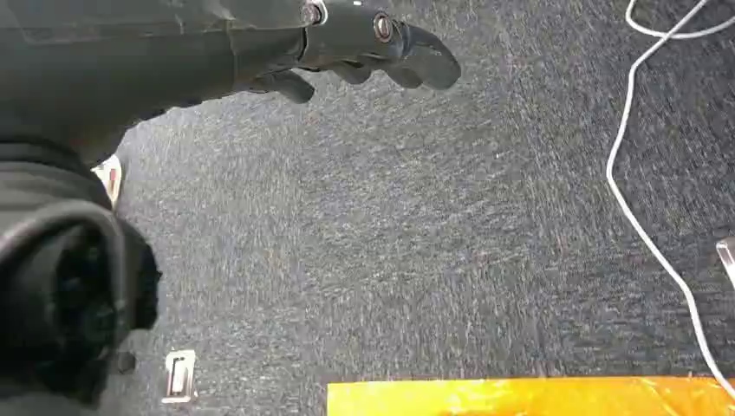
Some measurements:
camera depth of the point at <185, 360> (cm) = 92.6
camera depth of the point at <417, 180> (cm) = 69.0
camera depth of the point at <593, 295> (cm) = 49.2
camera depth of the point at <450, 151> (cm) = 67.3
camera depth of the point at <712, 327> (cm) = 42.2
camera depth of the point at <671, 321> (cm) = 44.1
